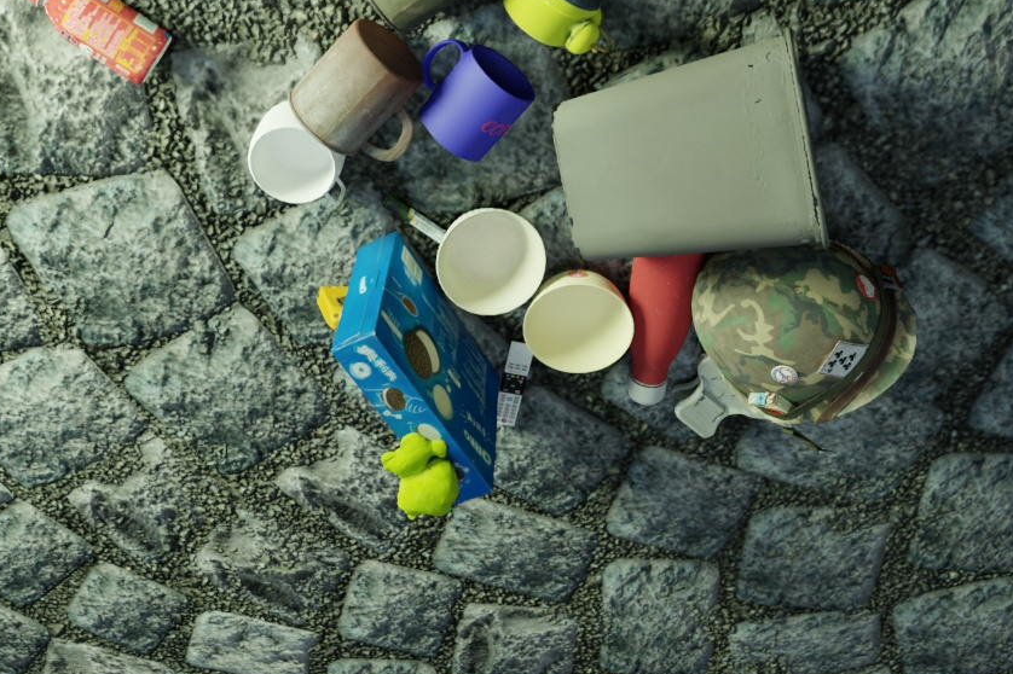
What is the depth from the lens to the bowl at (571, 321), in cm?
121.6
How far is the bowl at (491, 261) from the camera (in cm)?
117.9
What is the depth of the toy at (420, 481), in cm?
112.2
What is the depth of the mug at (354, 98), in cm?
108.1
